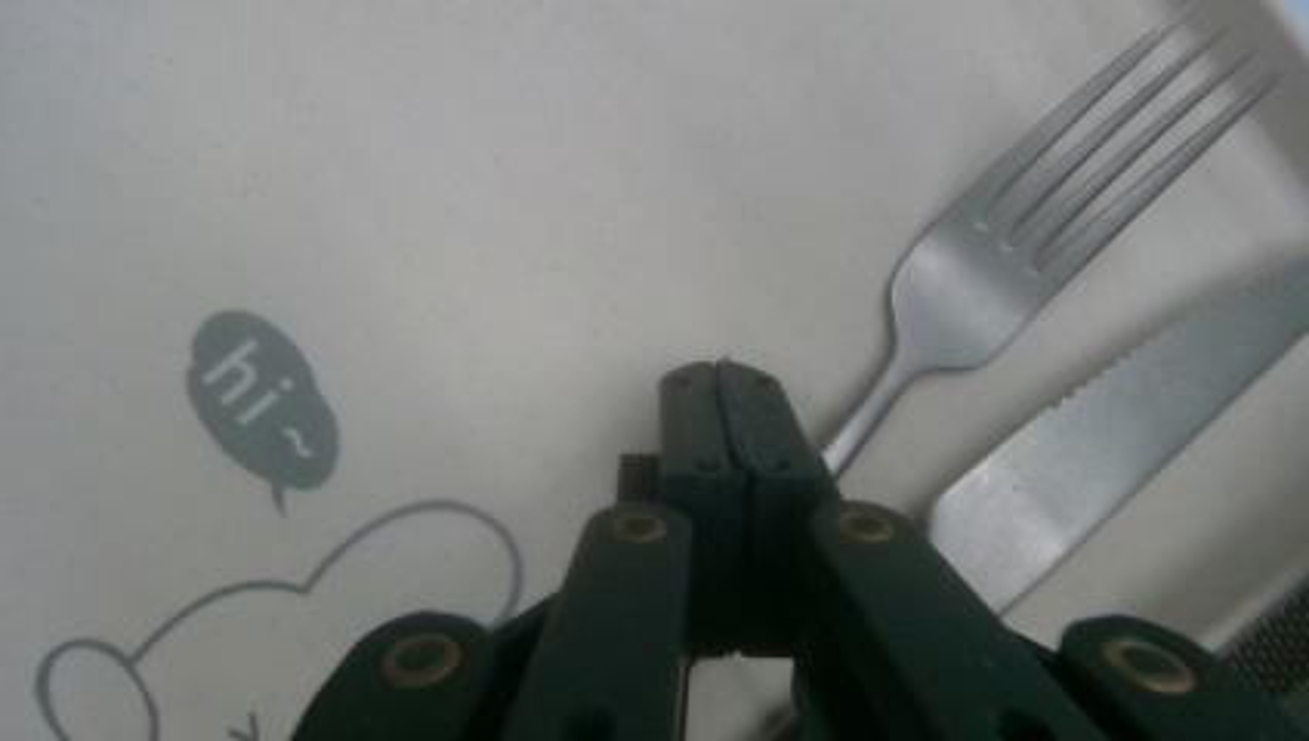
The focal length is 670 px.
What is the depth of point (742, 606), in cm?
7.7
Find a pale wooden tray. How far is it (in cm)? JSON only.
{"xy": [464, 186], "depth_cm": 11.6}
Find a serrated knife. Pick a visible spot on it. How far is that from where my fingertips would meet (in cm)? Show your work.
Where the fingertips would meet: pixel (706, 409), depth ≈ 11.2 cm
Serrated knife: pixel (1112, 430), depth ≈ 11.6 cm
Forward = object depth - fingertip depth = 11.6 - 11.2 = 0.4 cm
Right of the fingertips ≈ 7.1 cm
Down from the fingertips ≈ 0.4 cm
Distance = √(forward² + right² + down²) = √(0.4² + 7.1² + 0.4²) = 7.1 cm
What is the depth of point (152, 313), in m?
0.110
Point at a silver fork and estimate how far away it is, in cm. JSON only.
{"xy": [989, 245], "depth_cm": 12.1}
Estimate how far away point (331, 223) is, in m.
0.114
